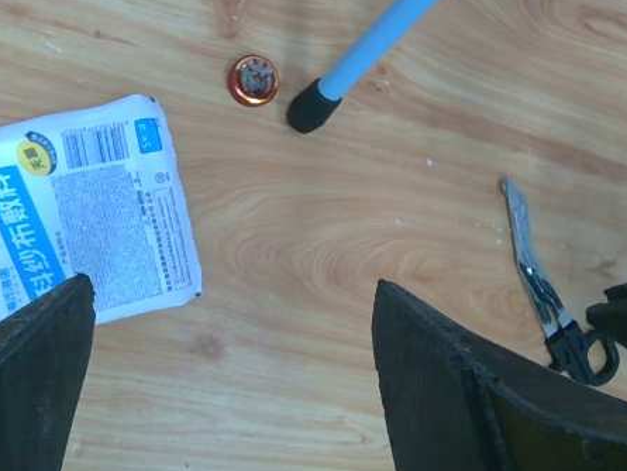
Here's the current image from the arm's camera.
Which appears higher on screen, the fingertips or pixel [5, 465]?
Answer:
The fingertips are higher in the image.
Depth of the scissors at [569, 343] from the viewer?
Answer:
It's roughly 36.7 centimeters from the lens.
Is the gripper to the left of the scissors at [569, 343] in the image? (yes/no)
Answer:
Yes.
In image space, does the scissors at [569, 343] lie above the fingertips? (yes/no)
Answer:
No.
